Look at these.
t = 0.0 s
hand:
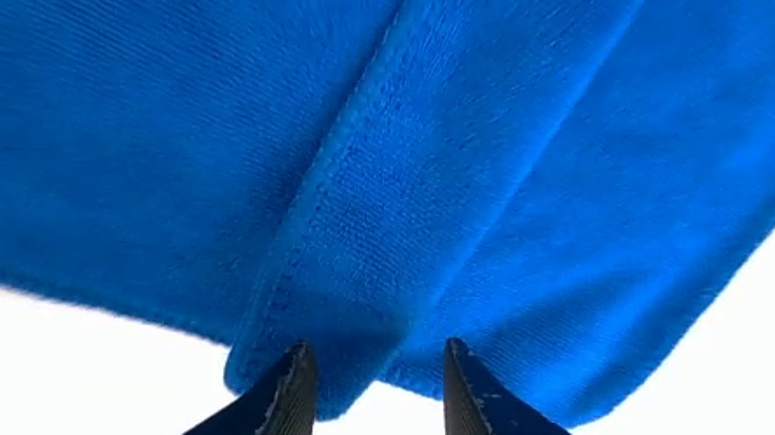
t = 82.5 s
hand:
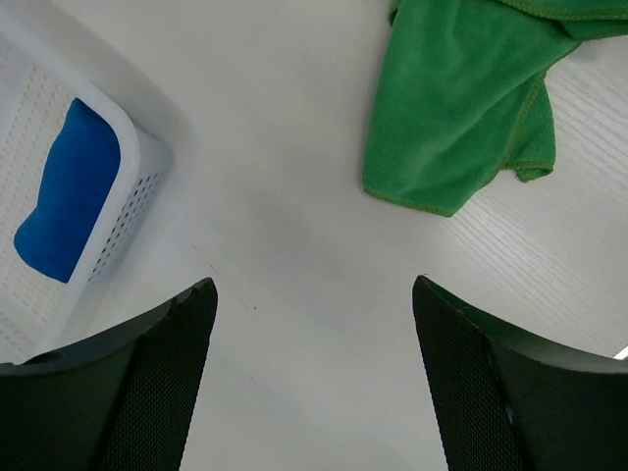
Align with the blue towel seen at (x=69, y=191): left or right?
left
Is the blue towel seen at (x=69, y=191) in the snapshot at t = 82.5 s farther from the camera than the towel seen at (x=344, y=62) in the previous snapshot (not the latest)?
yes
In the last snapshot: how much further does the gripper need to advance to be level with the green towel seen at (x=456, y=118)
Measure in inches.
6.3 inches
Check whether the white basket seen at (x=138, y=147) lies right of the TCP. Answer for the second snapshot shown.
no
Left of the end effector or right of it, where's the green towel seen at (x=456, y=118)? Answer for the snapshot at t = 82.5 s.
right
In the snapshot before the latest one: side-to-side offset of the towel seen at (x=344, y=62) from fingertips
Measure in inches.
left by 0.2 inches
